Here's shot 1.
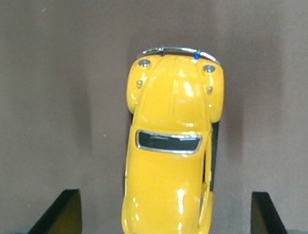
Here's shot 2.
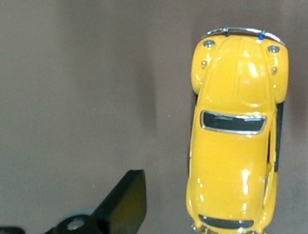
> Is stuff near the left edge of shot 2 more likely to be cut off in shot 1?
Yes.
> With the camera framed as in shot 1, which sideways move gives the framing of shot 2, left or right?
Left.
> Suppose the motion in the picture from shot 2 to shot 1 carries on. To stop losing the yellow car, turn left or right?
Left.
